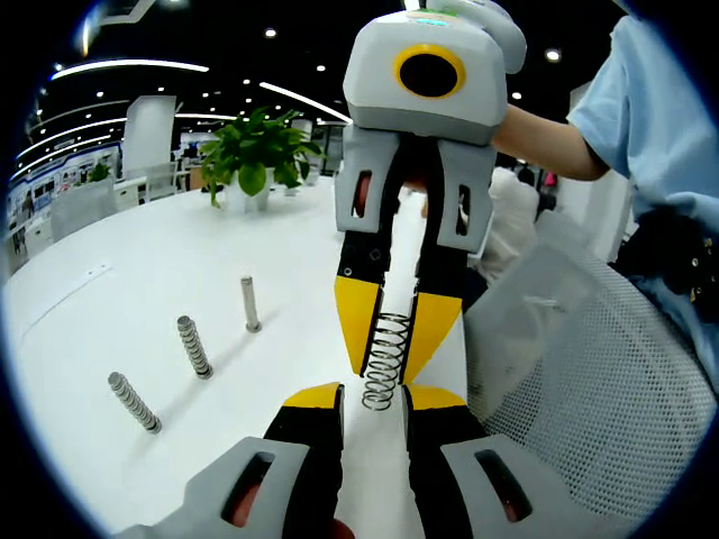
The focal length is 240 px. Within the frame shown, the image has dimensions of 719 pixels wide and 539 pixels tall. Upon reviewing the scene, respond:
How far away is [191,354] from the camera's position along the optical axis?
14.2cm

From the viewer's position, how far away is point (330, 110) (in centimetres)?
494.4

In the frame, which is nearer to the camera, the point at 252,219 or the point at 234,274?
the point at 234,274

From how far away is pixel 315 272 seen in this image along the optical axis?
0.35 metres

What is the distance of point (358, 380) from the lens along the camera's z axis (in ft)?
0.63

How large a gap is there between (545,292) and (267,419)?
286 mm

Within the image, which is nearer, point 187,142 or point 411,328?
point 411,328

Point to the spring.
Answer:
(384,357)

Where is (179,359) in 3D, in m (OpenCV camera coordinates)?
(-0.177, 0.081, 0.159)

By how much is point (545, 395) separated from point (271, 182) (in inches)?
29.49

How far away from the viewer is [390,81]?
0.256 feet

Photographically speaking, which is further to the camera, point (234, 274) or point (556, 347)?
point (234, 274)

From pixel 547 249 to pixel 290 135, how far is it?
1.951 feet

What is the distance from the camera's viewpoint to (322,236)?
1.636ft

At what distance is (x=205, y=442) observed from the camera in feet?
0.34

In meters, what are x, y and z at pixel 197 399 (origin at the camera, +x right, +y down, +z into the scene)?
(-0.137, 0.101, 0.133)

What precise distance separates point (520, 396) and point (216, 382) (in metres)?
0.28

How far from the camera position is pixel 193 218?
516 millimetres
